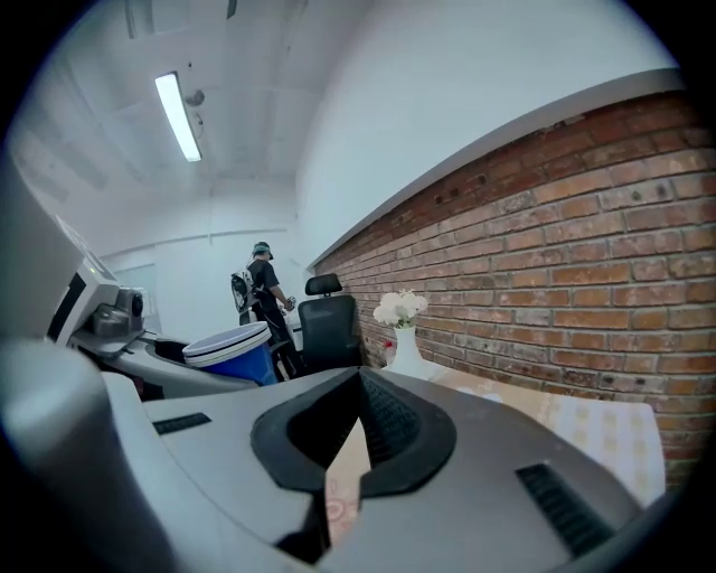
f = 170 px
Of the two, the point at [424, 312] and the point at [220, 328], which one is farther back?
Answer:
The point at [220, 328]
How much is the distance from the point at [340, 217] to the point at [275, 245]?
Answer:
1.88 meters
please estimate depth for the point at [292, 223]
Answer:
2.69 meters
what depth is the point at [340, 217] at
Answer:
1.17 meters
